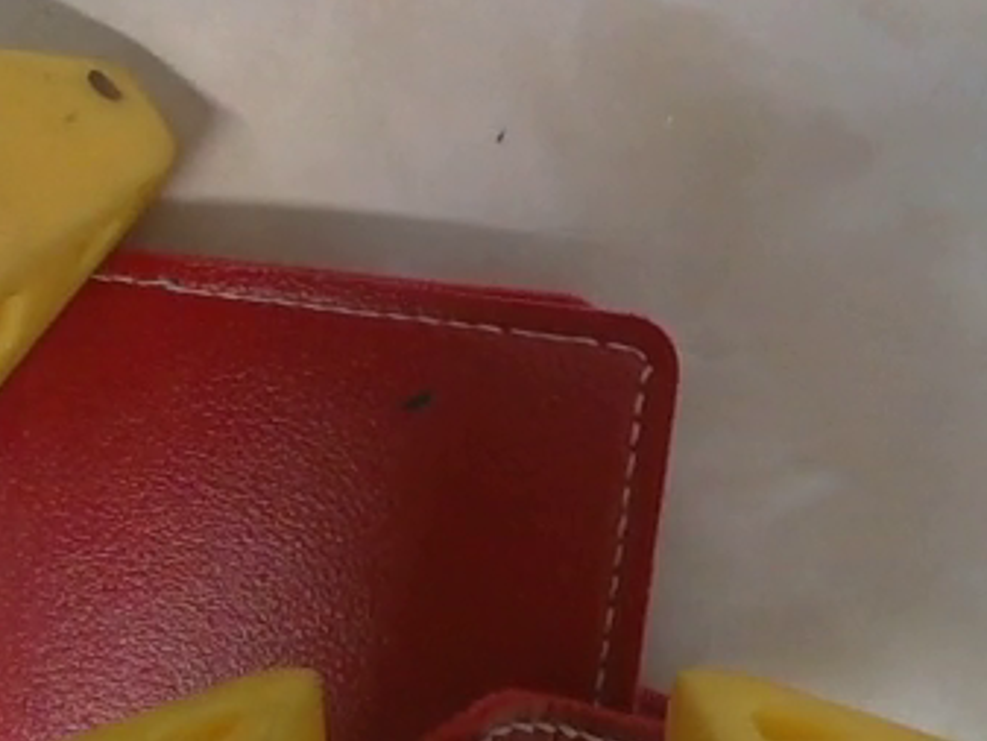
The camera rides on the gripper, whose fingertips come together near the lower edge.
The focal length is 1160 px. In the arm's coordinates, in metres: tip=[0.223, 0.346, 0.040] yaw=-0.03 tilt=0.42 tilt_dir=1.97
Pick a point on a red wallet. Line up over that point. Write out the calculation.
Red wallet: at (388, 484)
Going straight down, the gripper lands at: (520, 665)
Offset right in the picture ≈ -0.014 m
Offset up in the picture ≈ 0.015 m
Picture right, in the arm's axes = (cos(yaw), sin(yaw)) = (cos(-0.03), sin(-0.03)) = (1.000, -0.030)
Picture up, in the arm's axes = (-sin(yaw), cos(yaw)) = (0.030, 1.000)
Move = offset right · picture right + offset up · picture up = -0.014 · (1.000, -0.030) + 0.015 · (0.030, 1.000) = (-0.014, 0.015) m
New position = tip + move = (0.223, 0.346) + (-0.014, 0.015) = (0.209, 0.361) m
Distance to move = √((-0.014)² + 0.015²) = 0.021 m
Lined up already (within 0.02 m)? 0.021 ≥ 0.02, so no
